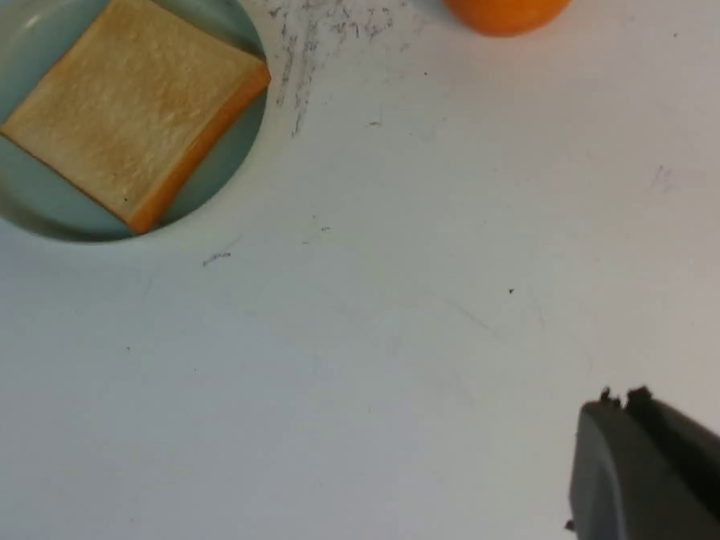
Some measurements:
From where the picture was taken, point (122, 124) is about four hundred six millimetres away.
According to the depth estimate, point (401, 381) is three hundred eighty-eight millimetres from the camera.
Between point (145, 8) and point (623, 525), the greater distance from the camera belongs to point (145, 8).
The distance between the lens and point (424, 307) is three hundred ninety-eight millimetres.
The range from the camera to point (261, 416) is three hundred eighty-six millimetres.
